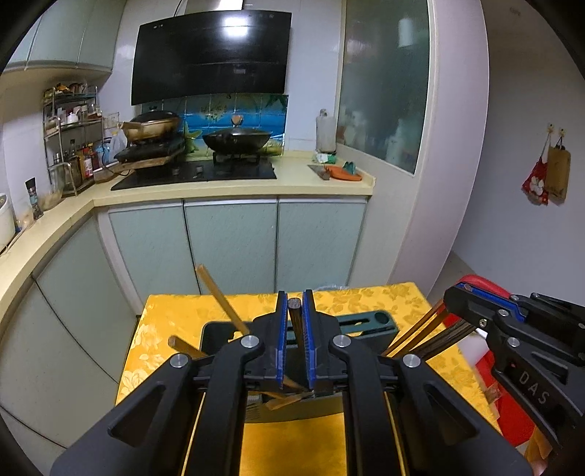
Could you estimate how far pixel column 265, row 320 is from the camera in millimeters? around 96 millimeters
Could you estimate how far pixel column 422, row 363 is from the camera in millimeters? around 61 millimeters
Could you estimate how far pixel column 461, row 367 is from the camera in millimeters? around 307 millimeters
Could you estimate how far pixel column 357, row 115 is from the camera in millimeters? around 960 millimeters
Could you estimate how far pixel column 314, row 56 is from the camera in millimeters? around 971 millimeters
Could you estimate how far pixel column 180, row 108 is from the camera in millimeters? around 992 millimeters
